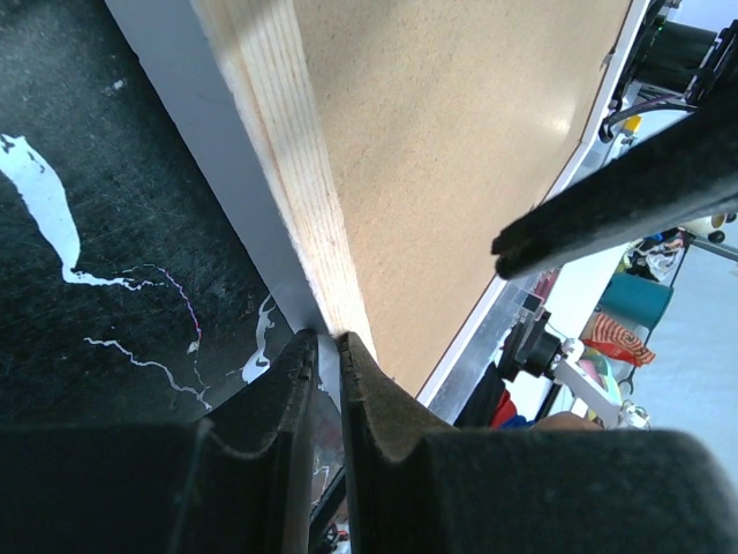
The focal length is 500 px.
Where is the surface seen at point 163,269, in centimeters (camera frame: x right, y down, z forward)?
(-4.1, -0.1, 9.7)

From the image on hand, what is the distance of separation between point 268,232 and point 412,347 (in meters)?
0.189

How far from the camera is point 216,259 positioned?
11.0 cm

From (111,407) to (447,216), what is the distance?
157mm

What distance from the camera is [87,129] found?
0.070m

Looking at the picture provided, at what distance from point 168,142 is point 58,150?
0.065 feet

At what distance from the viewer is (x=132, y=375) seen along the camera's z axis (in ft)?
0.339

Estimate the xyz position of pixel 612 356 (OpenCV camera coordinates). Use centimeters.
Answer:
(126.2, 41.1, 266.3)

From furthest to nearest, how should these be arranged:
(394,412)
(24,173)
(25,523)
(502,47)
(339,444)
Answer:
(339,444), (502,47), (394,412), (24,173), (25,523)

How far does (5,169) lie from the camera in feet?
0.205

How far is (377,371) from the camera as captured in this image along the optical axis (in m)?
0.109

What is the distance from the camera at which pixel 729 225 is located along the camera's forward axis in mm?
2900

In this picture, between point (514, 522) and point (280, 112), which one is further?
point (280, 112)

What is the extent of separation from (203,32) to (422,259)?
16.3 centimetres

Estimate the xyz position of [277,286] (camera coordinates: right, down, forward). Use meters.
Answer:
(-0.023, 0.002, 0.123)

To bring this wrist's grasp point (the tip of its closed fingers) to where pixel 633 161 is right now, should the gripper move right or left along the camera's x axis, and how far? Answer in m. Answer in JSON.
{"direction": "right", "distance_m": 0.036}

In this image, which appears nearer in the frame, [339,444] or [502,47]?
[502,47]

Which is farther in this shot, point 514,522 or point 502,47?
point 502,47

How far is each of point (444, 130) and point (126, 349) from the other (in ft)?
0.403

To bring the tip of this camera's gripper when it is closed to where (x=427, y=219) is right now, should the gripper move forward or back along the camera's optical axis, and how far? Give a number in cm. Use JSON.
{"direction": "forward", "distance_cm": 5.0}

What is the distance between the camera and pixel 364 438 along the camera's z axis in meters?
0.072

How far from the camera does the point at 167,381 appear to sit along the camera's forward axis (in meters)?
0.115

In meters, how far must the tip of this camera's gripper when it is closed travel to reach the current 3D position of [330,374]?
0.013

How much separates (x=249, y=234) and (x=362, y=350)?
0.136 feet

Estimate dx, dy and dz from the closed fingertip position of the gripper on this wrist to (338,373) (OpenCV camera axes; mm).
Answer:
(4, 10, 2)

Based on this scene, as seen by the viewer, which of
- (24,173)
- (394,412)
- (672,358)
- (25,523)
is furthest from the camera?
(672,358)

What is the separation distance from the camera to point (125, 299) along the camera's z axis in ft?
0.300
